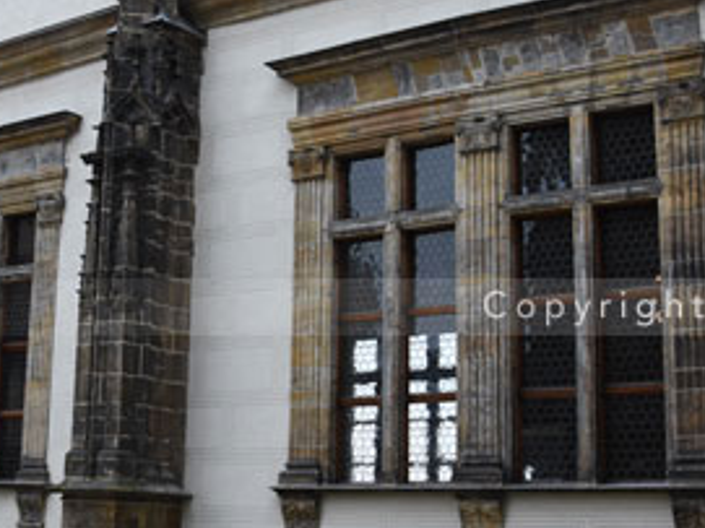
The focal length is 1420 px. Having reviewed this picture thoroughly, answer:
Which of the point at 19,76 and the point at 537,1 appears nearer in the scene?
the point at 537,1

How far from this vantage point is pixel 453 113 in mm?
11600

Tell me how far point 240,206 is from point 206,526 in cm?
281

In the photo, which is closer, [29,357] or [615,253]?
[615,253]

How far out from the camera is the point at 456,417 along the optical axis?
36.6ft

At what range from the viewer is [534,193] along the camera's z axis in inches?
440

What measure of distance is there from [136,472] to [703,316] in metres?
4.72

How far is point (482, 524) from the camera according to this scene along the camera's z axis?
1069cm

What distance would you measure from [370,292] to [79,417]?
8.83 feet

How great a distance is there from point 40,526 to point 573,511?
5408 millimetres

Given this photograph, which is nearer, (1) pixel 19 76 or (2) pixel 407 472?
(2) pixel 407 472

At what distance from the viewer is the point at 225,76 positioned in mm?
12997

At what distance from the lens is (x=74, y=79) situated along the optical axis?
14.2 meters

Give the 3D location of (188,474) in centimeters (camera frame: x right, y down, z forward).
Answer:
(-143, 184, 1234)

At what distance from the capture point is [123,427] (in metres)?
11.7

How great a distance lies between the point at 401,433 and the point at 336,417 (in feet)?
2.07

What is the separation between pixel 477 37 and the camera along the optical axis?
1149 cm

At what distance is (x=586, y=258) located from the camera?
10.8 metres

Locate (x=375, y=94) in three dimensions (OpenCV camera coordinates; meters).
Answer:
(0.19, -1.43, 12.04)

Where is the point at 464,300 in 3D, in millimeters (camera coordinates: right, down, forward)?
(858, 281, 11195)

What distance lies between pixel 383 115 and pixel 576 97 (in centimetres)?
171
